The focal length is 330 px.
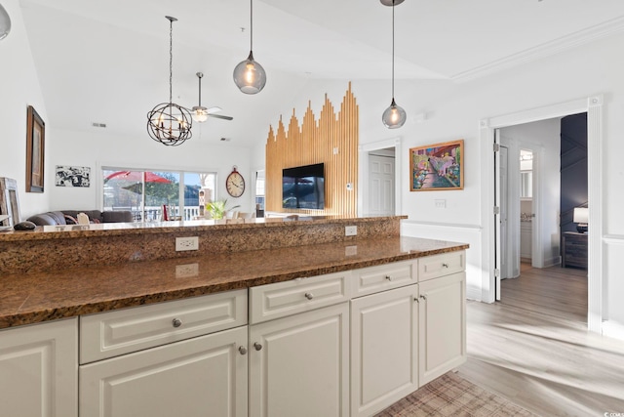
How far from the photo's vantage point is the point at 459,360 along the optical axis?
219 centimetres

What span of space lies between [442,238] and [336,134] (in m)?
2.71

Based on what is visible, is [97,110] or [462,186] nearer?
[462,186]

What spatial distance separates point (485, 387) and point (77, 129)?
8.15m

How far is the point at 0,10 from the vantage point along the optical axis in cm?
134

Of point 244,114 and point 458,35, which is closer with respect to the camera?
point 458,35

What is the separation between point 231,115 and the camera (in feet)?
24.1

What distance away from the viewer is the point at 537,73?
10.9 feet

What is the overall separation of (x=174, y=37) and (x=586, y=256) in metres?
7.03

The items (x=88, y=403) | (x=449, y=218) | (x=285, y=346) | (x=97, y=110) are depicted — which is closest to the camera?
(x=88, y=403)

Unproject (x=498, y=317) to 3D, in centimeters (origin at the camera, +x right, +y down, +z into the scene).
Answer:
(185, 108, 329)

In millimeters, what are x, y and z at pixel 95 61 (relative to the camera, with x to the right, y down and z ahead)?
(-3378, -2293, 5164)

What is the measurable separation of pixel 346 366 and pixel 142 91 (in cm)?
625

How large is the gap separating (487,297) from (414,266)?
8.07ft

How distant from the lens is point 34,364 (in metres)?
0.92

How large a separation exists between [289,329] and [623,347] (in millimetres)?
2918

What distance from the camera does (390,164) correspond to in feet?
19.4

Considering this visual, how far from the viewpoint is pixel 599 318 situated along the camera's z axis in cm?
291

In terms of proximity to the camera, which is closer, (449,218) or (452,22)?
(452,22)

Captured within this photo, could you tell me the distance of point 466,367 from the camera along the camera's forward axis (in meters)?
2.36

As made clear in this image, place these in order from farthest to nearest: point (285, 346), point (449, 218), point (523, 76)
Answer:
point (449, 218) → point (523, 76) → point (285, 346)

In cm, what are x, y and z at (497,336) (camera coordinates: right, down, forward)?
(160, 110, 286)

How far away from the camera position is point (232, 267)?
1.48m
